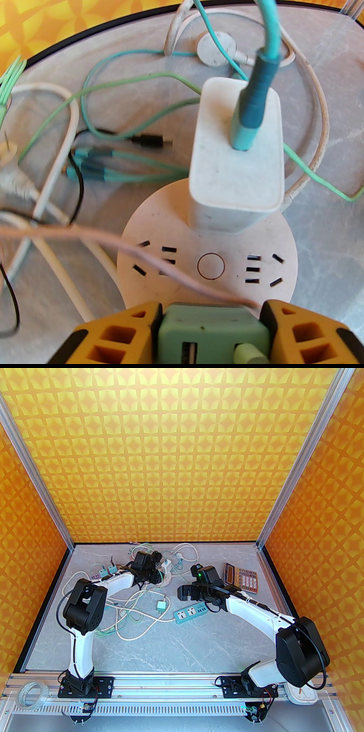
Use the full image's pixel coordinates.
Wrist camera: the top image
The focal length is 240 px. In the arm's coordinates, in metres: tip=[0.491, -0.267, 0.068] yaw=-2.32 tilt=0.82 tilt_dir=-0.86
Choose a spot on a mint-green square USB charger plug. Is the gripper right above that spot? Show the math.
Mint-green square USB charger plug: pixel (212, 332)
Spot straight below the gripper: (191, 298)
Error right in the image: about 0.003 m
Error up in the image: about -0.008 m
Image right, in the arm's axes = (cos(yaw), sin(yaw)) = (cos(-2.32), sin(-2.32)) = (-0.681, -0.732)
Image up, in the arm's axes = (-sin(yaw), cos(yaw)) = (0.732, -0.681)
Move = error right * image right + error up * image up = 0.003 * (-0.681, -0.732) + (-0.008) * (0.732, -0.681) = (-0.008, 0.003) m
Goal = tip + move = (0.491, -0.267) + (-0.008, 0.003) = (0.483, -0.264) m
Length of the move = sqrt((-0.008)^2 + 0.003^2) = 0.009 m
Lined up (within 0.02 m)? 0.009 < 0.02, so yes
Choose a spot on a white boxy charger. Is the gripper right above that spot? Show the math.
White boxy charger: pixel (235, 171)
Spot straight below the gripper: (191, 298)
Error right in the image: about 0.009 m
Error up in the image: about 0.044 m
Image right, in the arm's axes = (cos(yaw), sin(yaw)) = (cos(-2.32), sin(-2.32)) = (-0.681, -0.732)
Image up, in the arm's axes = (-sin(yaw), cos(yaw)) = (0.732, -0.681)
Move = error right * image right + error up * image up = 0.009 * (-0.681, -0.732) + 0.044 * (0.732, -0.681) = (0.026, -0.037) m
Goal = tip + move = (0.491, -0.267) + (0.026, -0.037) = (0.517, -0.304) m
Length of the move = sqrt(0.026^2 + (-0.037)^2) = 0.045 m
Lined up (within 0.02 m)? 0.045 >= 0.02, so no
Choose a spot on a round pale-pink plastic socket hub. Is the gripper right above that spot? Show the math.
Round pale-pink plastic socket hub: pixel (155, 227)
Spot straight below the gripper: (191, 298)
Error right in the image: about -0.016 m
Error up in the image: about 0.035 m
Image right, in the arm's axes = (cos(yaw), sin(yaw)) = (cos(-2.32), sin(-2.32)) = (-0.681, -0.732)
Image up, in the arm's axes = (-sin(yaw), cos(yaw)) = (0.732, -0.681)
Move = error right * image right + error up * image up = -0.016 * (-0.681, -0.732) + 0.035 * (0.732, -0.681) = (0.037, -0.012) m
Goal = tip + move = (0.491, -0.267) + (0.037, -0.012) = (0.528, -0.279) m
Length of the move = sqrt(0.037^2 + (-0.012)^2) = 0.039 m
Lined up (within 0.02 m)? 0.039 >= 0.02, so no
